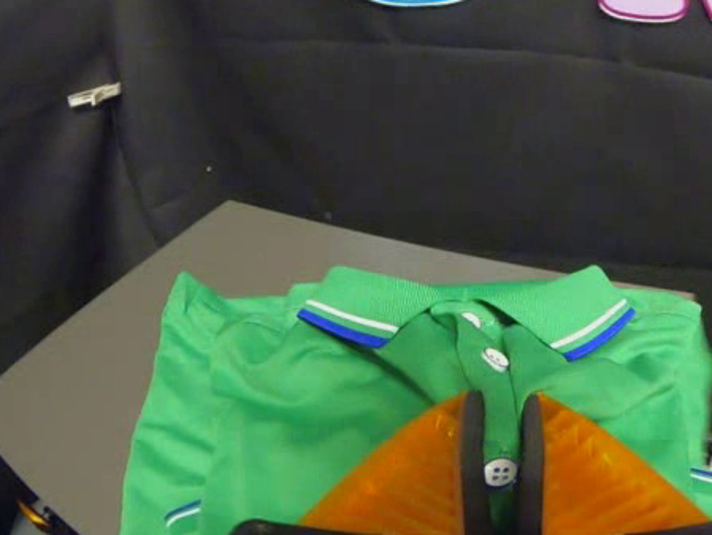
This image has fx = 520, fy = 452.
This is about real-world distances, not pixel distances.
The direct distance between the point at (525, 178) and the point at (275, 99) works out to 473 mm.
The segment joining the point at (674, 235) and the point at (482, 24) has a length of 486 mm.
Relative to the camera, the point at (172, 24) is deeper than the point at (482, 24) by 237 mm.
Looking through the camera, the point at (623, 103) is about 619 mm away.
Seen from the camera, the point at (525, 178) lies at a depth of 772 mm.
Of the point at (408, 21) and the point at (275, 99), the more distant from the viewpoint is the point at (275, 99).
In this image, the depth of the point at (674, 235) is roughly 711 mm.
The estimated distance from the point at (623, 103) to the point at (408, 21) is 348 mm.
